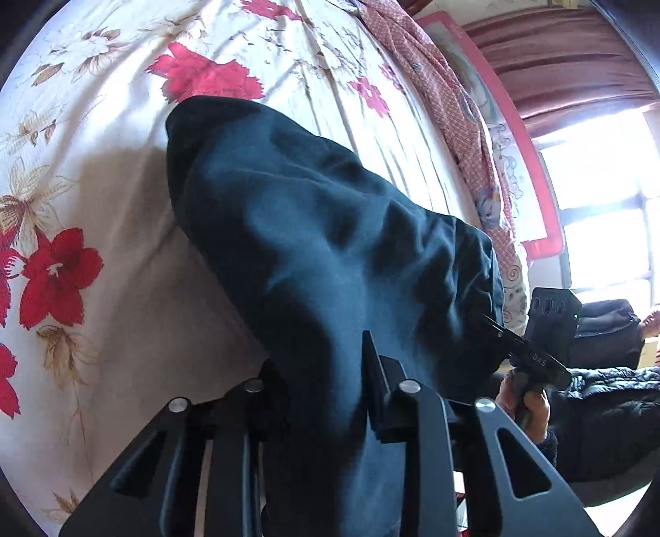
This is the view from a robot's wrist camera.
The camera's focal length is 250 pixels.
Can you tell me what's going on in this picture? A pair of black grippers is at a dark piece of clothing laid on a flower-patterned sheet, with a person's hand holding a black device and a bright window at the right.
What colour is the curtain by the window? The curtain is a brownish pink.
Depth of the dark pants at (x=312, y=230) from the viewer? ~106 mm
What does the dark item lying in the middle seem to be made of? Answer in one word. Fabric
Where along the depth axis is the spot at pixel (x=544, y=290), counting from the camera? ~244 mm
